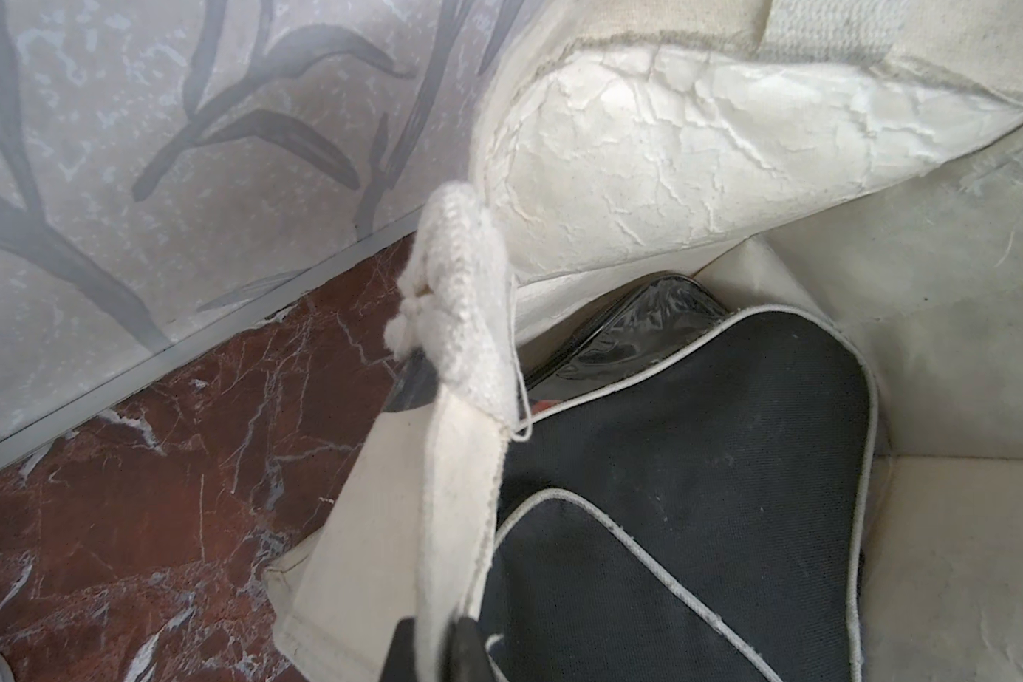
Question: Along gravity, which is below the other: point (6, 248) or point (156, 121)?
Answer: Of point (6, 248) and point (156, 121), point (6, 248) is lower.

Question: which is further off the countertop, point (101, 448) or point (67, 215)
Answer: Of point (101, 448) and point (67, 215), point (67, 215) is higher.

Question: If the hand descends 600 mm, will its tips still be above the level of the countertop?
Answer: no

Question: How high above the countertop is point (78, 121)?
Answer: Point (78, 121) is 181 mm above the countertop.

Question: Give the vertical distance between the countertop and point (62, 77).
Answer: Point (62, 77) is 204 mm above the countertop.

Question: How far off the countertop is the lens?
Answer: The lens's height over the countertop is 382 mm.

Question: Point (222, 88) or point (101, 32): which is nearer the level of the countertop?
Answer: Of point (222, 88) and point (101, 32), point (222, 88) is lower.

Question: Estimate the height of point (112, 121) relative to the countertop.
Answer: Point (112, 121) is 174 mm above the countertop.

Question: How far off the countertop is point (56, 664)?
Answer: Point (56, 664) is 0 mm above the countertop.

